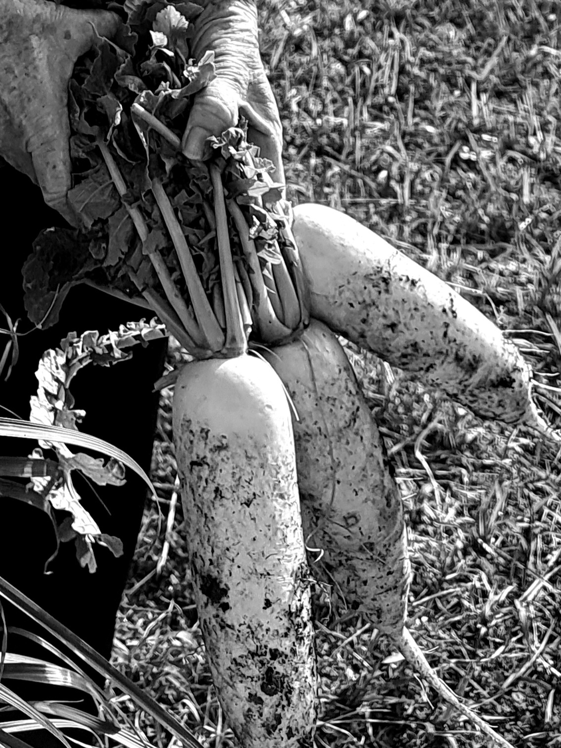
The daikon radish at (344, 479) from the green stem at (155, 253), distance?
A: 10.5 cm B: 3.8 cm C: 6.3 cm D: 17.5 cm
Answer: D
